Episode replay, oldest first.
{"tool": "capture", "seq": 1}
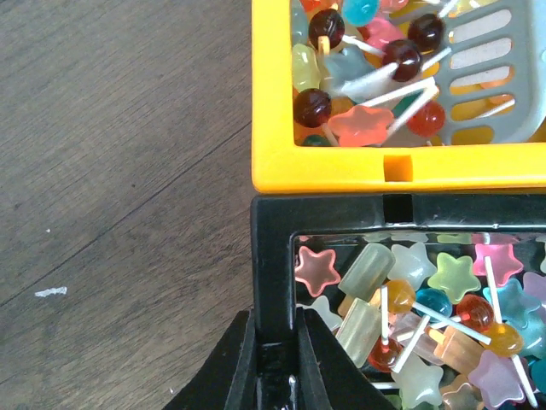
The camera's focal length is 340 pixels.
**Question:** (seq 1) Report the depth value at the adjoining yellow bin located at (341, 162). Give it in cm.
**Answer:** 8.1 cm

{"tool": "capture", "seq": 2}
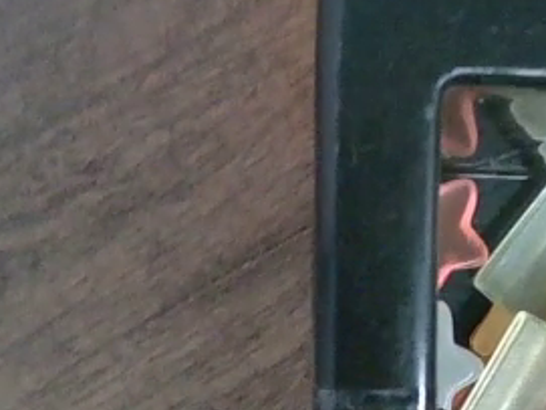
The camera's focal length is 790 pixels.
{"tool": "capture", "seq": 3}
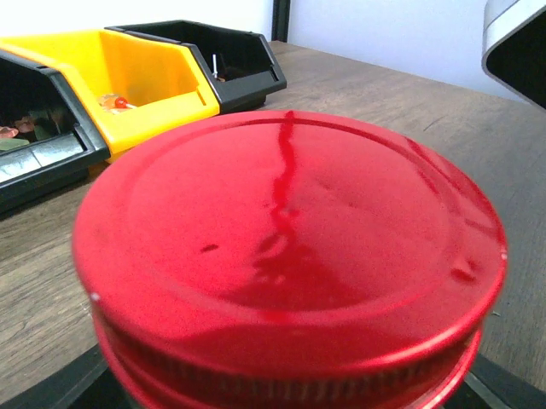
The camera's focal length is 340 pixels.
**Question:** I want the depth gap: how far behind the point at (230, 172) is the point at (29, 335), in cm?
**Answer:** 8.1 cm

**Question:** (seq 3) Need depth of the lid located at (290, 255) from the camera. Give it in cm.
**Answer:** 5.0 cm

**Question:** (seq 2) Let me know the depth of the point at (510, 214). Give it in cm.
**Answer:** 13.5 cm

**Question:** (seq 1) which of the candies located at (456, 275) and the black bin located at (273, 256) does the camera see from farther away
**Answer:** the candies

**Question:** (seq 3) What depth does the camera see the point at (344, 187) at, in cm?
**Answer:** 6.2 cm

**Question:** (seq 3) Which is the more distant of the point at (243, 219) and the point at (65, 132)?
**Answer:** the point at (65, 132)

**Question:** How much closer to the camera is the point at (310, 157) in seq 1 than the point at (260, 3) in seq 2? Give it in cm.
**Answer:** 6.0 cm

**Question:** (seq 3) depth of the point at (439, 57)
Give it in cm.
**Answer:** 60.0 cm

